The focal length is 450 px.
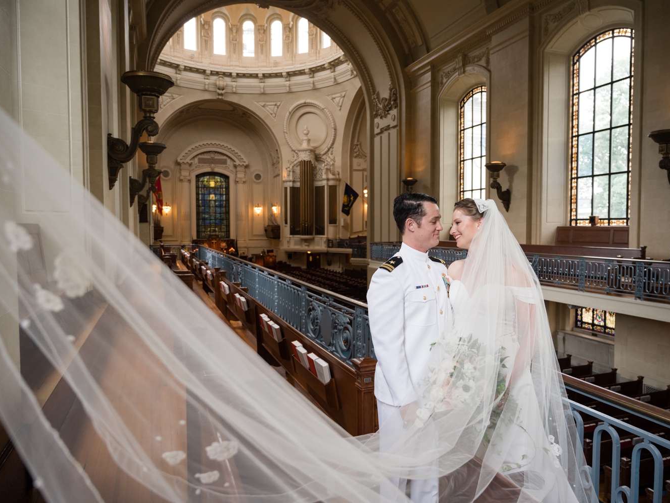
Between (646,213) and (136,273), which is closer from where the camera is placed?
(136,273)

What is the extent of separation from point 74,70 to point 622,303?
8.12 meters

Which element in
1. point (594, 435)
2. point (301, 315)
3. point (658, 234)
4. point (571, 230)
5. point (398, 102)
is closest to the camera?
point (594, 435)

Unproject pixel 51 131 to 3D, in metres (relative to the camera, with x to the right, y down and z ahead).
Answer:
(-1.88, -0.80, 3.07)

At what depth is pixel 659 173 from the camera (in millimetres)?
8104

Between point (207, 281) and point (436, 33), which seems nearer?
point (207, 281)

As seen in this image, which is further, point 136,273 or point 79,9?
point 79,9

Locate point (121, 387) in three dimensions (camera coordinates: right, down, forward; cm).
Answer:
(-64, 41, 139)

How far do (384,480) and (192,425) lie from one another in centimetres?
97

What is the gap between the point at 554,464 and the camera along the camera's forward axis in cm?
211

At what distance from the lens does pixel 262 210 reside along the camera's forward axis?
92.5 ft

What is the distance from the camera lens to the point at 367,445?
87.6 inches

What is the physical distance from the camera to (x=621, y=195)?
9841mm

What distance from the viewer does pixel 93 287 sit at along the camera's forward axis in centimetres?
192

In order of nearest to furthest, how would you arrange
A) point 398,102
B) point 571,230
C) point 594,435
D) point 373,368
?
point 594,435, point 373,368, point 571,230, point 398,102

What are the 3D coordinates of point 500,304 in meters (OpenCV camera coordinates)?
(0.83, 0.27, 2.25)

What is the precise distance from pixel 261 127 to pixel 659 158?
21.7 meters

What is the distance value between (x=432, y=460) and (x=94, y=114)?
3.53m

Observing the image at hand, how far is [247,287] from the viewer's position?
30.4 ft

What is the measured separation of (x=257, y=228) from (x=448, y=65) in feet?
55.5

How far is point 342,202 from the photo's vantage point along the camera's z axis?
79.2 ft

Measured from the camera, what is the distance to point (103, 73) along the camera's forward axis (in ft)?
13.8

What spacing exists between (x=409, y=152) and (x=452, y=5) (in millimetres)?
4602
